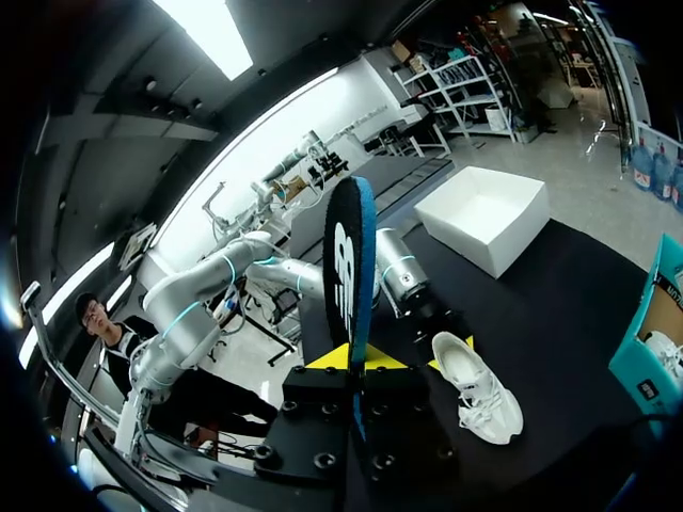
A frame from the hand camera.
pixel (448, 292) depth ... 0.62 m
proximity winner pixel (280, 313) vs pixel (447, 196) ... pixel (447, 196)
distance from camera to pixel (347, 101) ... 3.68 m
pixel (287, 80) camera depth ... 3.21 m
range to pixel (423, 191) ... 1.29 m
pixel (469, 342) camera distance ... 0.44 m
